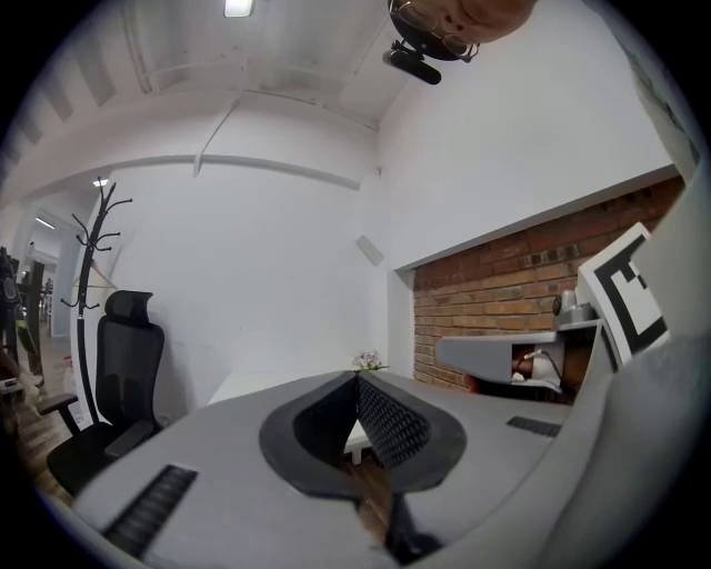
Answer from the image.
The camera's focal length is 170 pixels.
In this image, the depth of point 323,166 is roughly 120.8 centimetres.
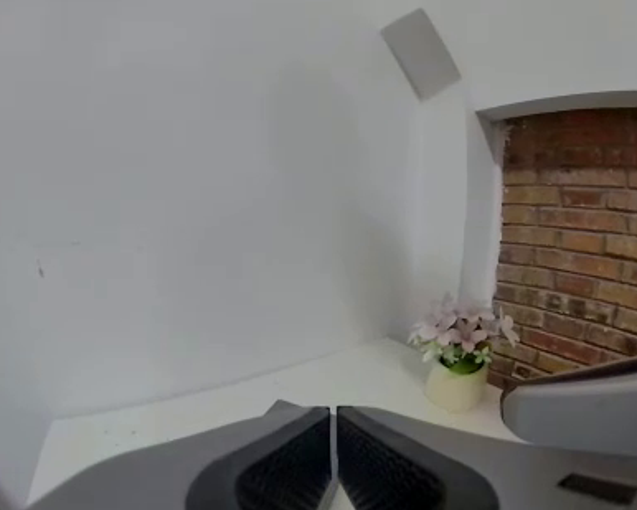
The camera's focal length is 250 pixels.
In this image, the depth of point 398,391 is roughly 43.7 centimetres.
